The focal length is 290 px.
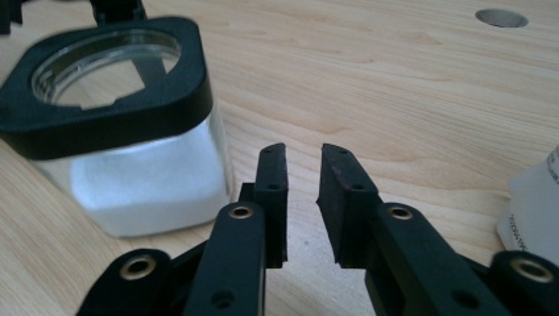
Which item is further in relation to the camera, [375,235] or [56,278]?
[56,278]

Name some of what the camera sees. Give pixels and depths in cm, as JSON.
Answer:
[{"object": "jar", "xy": [124, 125], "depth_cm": 9.4}]

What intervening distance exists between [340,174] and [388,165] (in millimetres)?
103

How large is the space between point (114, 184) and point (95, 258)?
53 millimetres

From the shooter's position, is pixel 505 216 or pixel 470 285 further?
pixel 505 216

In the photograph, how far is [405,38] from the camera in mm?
281

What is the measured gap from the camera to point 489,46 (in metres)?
0.27

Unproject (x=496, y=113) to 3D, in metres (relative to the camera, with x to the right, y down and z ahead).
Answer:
(0.156, -0.032, 0.204)

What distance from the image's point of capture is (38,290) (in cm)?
13.3

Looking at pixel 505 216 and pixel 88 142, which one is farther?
pixel 505 216

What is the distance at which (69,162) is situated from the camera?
0.10 m

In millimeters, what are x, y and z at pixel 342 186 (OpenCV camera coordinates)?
(18, 8, 79)

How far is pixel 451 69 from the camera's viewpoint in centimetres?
24.3

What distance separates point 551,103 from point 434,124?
9.4 centimetres

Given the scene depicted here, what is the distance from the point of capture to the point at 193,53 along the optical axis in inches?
4.45

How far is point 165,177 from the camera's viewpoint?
12.1 cm

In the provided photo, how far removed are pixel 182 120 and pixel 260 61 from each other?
7.13 inches

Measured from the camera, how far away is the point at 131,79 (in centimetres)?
14.0
